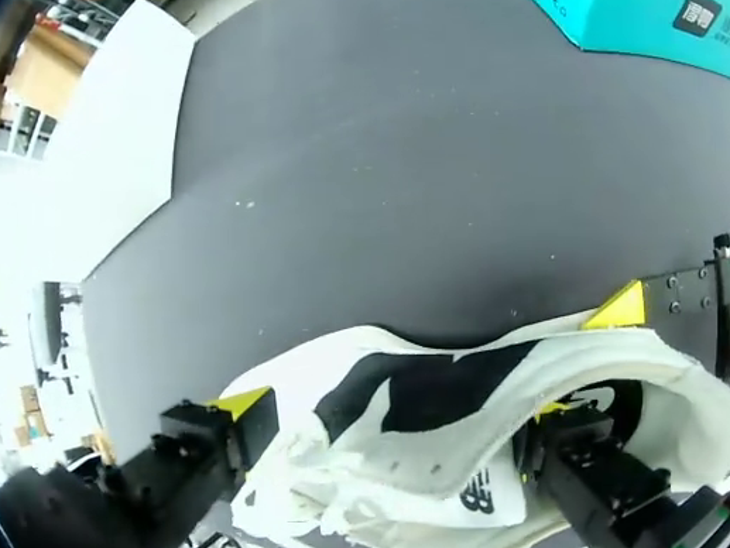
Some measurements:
Prompt: So which is further, the point at (482, 185) or the point at (461, 487)?
Response: The point at (482, 185).

Prompt: What's the camera's distance to the point at (442, 95)? [centimeters]
Response: 17.8cm.

Prompt: Range to the point at (383, 401)? [centimeters]
Response: 11.3cm.

Prompt: From this vantage point, how far off is the point at (288, 270)? [centimeters]
Response: 20.5cm.

Prompt: I want to know how far the point at (401, 293) is from the camera. [centimeters]
Response: 17.8cm.

